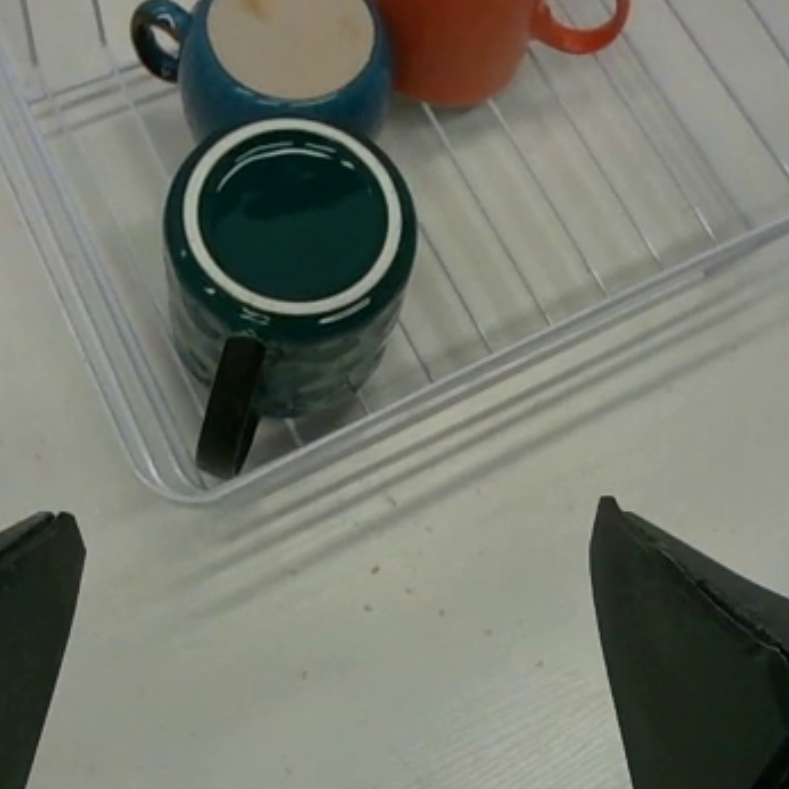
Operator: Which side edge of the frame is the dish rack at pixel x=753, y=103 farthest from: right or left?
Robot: left
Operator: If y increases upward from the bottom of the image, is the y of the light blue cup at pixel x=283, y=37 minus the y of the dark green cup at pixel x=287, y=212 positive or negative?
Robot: positive
